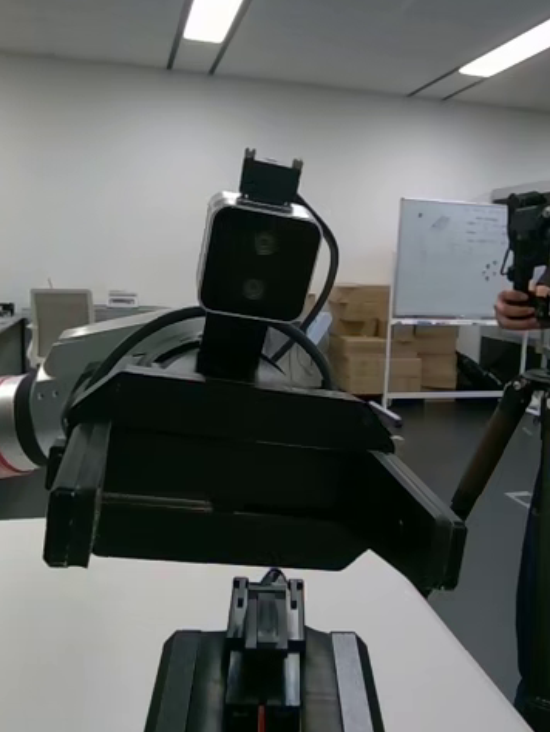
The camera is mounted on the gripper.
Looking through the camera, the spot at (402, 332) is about 5205 millimeters away.
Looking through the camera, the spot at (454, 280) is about 4821 millimeters away.
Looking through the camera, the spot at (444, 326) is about 5272 millimeters away.
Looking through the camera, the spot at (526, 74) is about 4870 millimeters away.
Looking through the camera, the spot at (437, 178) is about 5508 millimeters away.
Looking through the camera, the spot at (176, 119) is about 4899 millimeters away.
